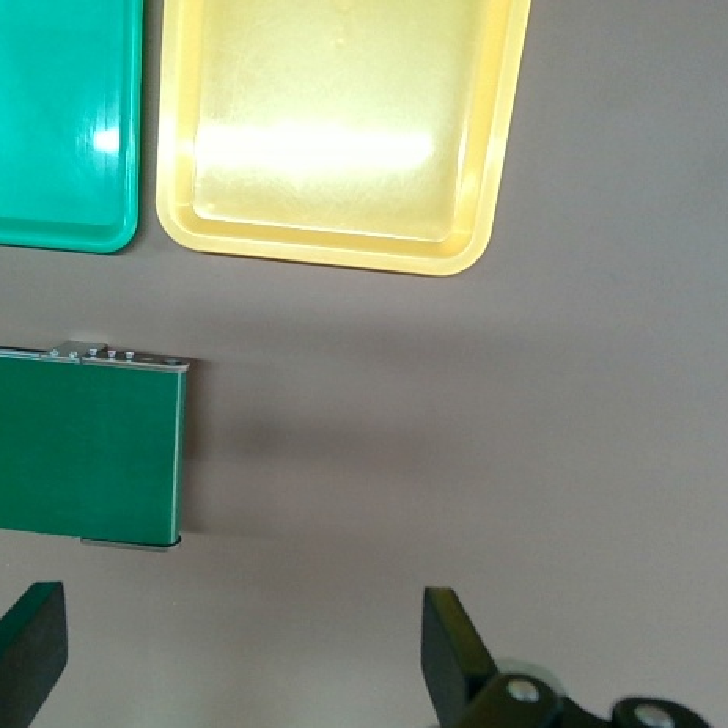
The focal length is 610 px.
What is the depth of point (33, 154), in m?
0.50
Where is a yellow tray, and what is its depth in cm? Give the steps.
Pixel: (334, 129)
Edge pixels: (161, 124), (505, 138)
Size in the image = √((505 - 161)² + (138 - 124)²) = 344 px
Physical size ≈ 26.6 cm
Depth = focal length × physical size / size in the image = 610 × 26.6 / 344 = 47.2 cm
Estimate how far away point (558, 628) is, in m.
0.59
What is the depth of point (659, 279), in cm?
50.5
